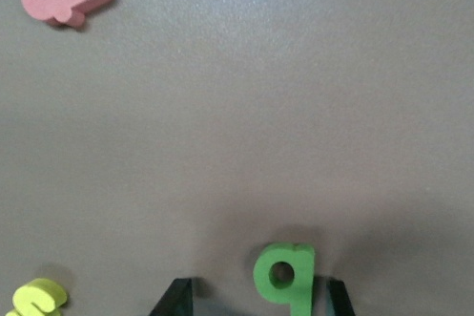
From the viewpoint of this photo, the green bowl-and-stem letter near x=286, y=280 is 0.156 metres away.
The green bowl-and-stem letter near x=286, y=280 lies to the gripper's right.
